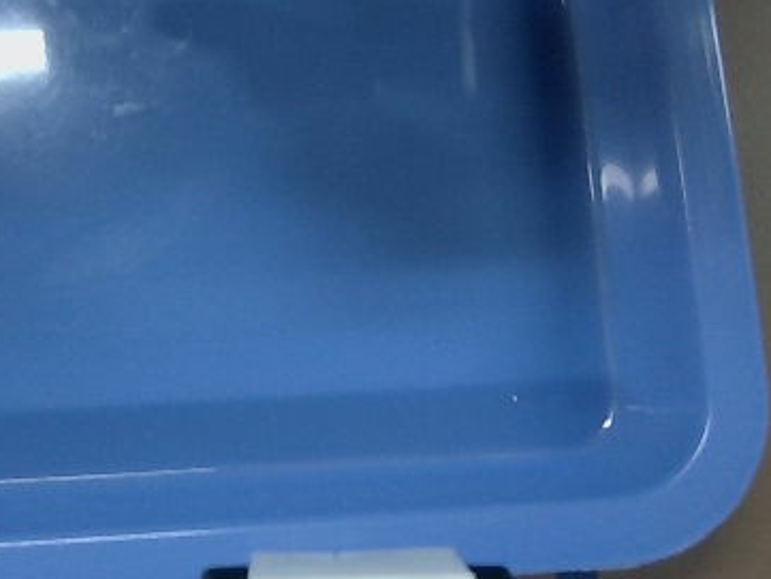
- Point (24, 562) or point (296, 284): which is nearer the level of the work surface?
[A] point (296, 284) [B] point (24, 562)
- [A]
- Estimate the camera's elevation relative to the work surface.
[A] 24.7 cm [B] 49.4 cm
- [A]
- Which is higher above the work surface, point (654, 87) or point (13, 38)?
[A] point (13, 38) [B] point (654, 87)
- [B]
